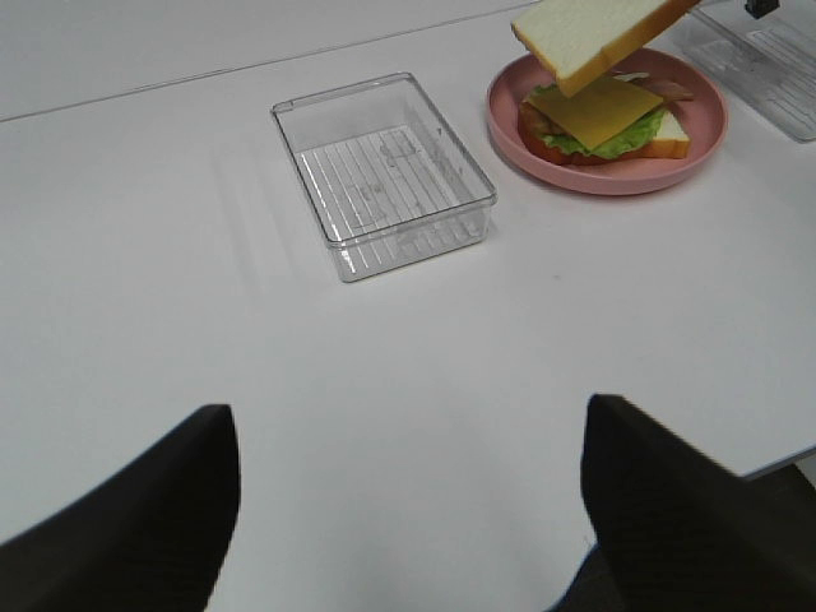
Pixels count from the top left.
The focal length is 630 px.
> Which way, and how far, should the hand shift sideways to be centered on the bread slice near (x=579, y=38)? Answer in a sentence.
The side offset from the fingertips to the bread slice near (x=579, y=38) works out to 5.5 inches to the right.
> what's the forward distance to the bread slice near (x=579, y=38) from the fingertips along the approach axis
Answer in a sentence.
The approach depth from the fingertips to the bread slice near (x=579, y=38) is about 16.4 inches.
